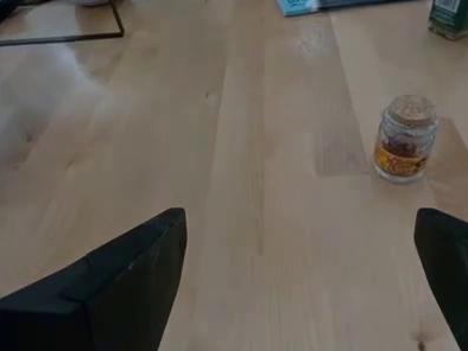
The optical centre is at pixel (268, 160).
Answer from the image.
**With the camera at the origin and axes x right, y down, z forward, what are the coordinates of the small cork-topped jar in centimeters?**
(9.7, -2.7, 26.2)

